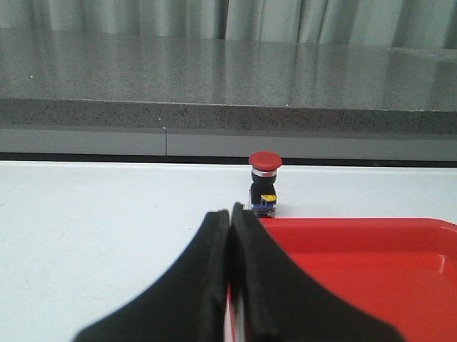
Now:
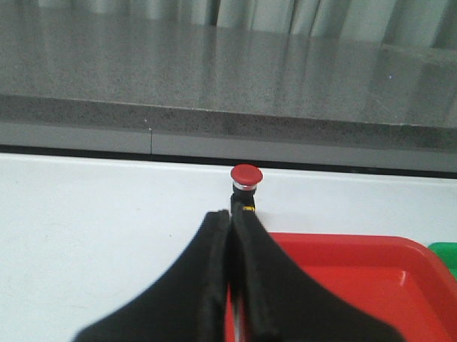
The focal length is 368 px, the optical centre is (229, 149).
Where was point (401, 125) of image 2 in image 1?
[421, 111]
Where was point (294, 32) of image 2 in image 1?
[302, 41]
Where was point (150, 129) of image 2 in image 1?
[164, 128]
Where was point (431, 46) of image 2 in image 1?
[443, 47]
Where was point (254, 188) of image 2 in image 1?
[274, 174]
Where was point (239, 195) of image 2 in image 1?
[258, 183]
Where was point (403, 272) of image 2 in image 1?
[441, 256]
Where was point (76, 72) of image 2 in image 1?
[90, 79]
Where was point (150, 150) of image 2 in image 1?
[166, 152]
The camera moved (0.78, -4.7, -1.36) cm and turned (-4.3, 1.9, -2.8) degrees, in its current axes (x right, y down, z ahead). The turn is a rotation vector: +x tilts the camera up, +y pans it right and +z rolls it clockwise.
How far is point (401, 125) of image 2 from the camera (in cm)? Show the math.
In image 1: (421, 111)
Lens distortion: small
With the camera's turn undone = (421, 111) rotated by (4.3, -1.9, 2.8) degrees = (410, 93)
Parallax in y = 93 - 125 = -32 px
Pixels from centre = 93 - 149 = -56 px
Depth = (focal length * move down - pixels from centre * move ahead) / parallax = (368 * (-4.7) - (-56) * (-1.36)) / (-32) = (-1729.6 - 76.16) / (-32) = -1805.76 / (-32) = 56.4 cm
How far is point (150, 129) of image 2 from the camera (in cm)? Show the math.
In image 1: (164, 128)
Lens distortion: small
With the camera's turn undone = (164, 128) rotated by (4.3, -1.9, 2.8) degrees = (153, 96)
Parallax in y = 96 - 129 = -33 px
Pixels from centre = 96 - 149 = -53 px
Depth = (focal length * move down - pixels from centre * move ahead) / parallax = (368 * (-4.7) - (-53) * (-1.36)) / (-33) = (-1729.6 - 72.08) / (-33) = -1801.68 / (-33) = 54.6 cm
